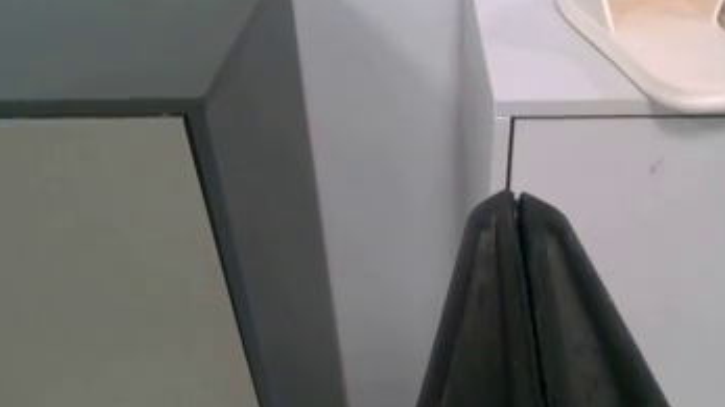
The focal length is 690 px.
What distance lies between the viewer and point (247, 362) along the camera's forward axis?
1.568 feet

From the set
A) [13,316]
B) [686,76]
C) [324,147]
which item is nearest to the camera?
[686,76]

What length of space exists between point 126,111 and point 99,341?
17.0 centimetres

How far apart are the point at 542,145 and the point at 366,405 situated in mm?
614

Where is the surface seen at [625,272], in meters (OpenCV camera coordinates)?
(0.158, 0.041, 0.389)

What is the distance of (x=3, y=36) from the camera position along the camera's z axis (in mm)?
451

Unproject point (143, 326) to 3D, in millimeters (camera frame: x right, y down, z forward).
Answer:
(-139, 81, 460)

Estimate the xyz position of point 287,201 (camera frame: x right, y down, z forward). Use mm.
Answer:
(-57, -1, 557)

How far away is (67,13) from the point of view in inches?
18.65

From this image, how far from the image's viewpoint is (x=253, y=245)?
1.524 feet

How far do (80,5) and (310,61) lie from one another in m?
0.183

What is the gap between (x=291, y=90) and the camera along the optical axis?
0.573m

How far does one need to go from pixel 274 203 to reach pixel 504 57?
8.68 inches

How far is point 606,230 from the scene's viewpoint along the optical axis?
1.224ft

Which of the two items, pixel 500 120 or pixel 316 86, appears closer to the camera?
pixel 500 120

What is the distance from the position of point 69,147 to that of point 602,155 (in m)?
0.285

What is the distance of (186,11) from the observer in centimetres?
46.5

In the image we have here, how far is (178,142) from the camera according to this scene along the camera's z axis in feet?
1.271

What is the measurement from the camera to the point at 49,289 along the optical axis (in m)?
0.449

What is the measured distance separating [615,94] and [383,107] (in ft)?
1.005

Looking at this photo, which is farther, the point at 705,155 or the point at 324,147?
the point at 324,147

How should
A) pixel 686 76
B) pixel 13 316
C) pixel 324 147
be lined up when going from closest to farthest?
1. pixel 686 76
2. pixel 13 316
3. pixel 324 147

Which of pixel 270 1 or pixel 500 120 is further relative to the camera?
pixel 270 1
